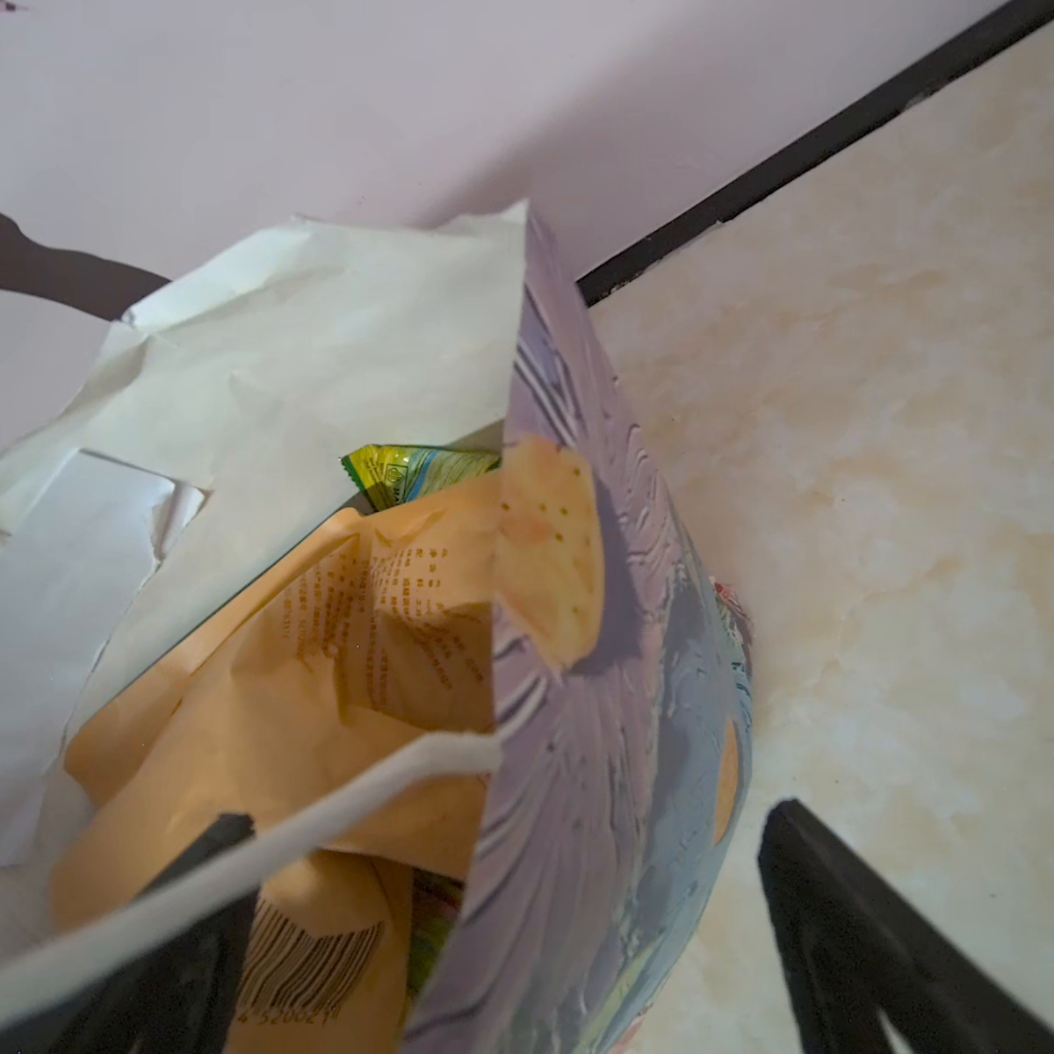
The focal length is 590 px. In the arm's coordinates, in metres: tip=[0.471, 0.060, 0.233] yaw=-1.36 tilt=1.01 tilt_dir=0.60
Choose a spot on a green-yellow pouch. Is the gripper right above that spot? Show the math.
Green-yellow pouch: at (420, 471)
Where the gripper would land: (755, 806)
Gap right in the picture ≈ -0.066 m
Gap up in the picture ≈ 0.104 m
Picture right, in the arm's axes = (cos(yaw), sin(yaw)) = (cos(-1.36), sin(-1.36)) = (0.209, -0.978)
Picture up, in the arm's axes = (-sin(yaw), cos(yaw)) = (0.978, 0.209)
Move = gap right × picture right + gap up × picture up = -0.066 × (0.209, -0.978) + 0.104 × (0.978, 0.209) = (0.088, 0.086) m
New position = tip + move = (0.471, 0.060) + (0.088, 0.086) = (0.559, 0.146) m
Distance to move = √(0.088² + 0.086²) = 0.123 m
Lined up (within 0.02 m)? 0.123 ≥ 0.02, so no
